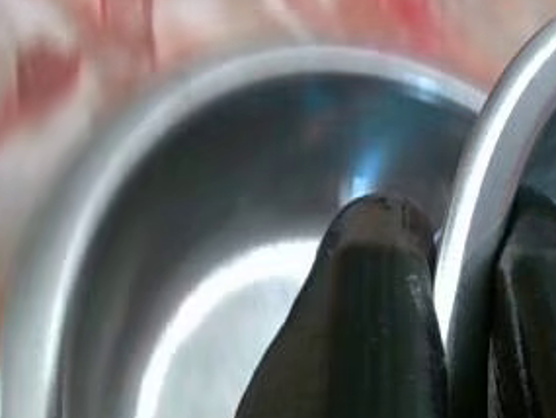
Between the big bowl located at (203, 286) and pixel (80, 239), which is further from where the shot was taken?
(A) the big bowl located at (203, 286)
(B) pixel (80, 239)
(A)
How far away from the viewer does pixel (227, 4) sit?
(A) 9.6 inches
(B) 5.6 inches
(A)
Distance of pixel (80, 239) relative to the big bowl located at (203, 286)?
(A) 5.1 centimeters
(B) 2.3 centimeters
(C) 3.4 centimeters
(A)
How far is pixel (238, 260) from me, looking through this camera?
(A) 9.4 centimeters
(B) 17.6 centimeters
(B)
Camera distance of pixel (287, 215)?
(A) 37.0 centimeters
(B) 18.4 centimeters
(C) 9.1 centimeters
(B)
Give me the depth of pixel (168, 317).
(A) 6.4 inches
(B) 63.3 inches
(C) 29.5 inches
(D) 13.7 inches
(A)
